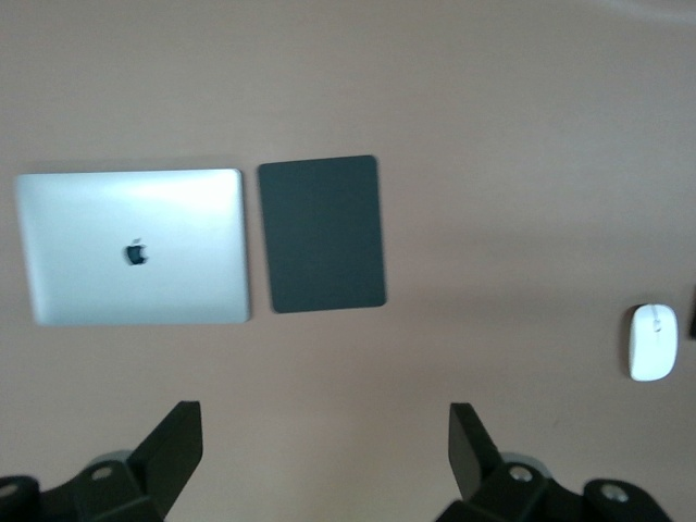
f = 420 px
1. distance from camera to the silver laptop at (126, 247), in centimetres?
58.0
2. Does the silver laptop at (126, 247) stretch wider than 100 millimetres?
Yes
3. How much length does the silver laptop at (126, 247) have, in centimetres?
31.2
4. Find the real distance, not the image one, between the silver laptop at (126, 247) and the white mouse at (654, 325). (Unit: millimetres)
737
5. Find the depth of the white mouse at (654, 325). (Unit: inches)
22.7
